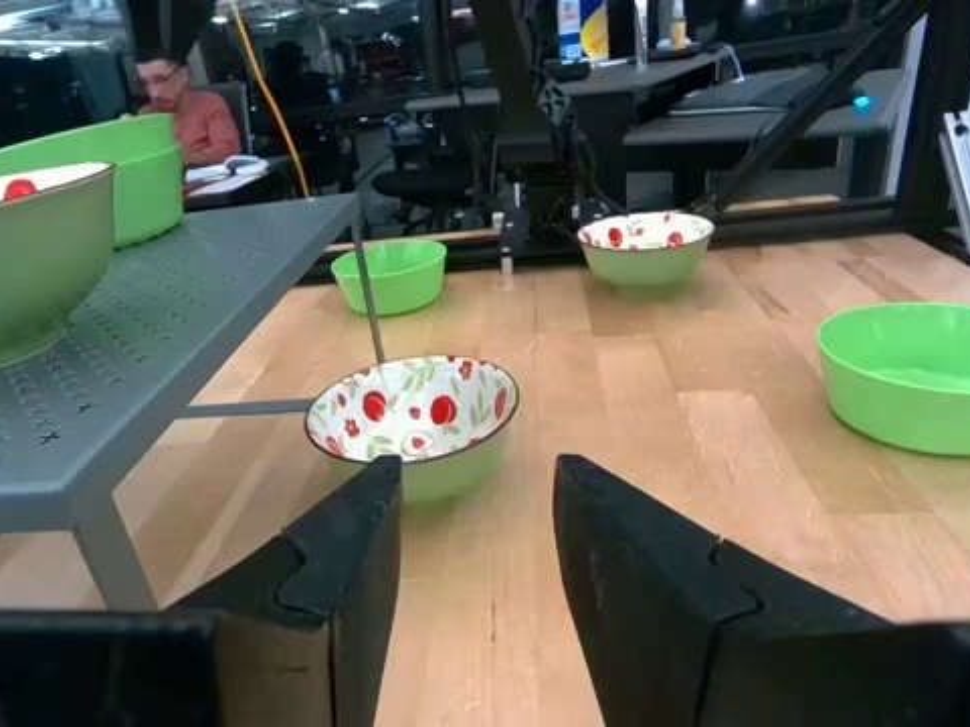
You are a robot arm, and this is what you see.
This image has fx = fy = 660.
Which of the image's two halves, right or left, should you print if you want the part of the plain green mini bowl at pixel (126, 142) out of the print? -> right
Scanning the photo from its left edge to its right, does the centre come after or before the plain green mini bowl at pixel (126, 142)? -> after
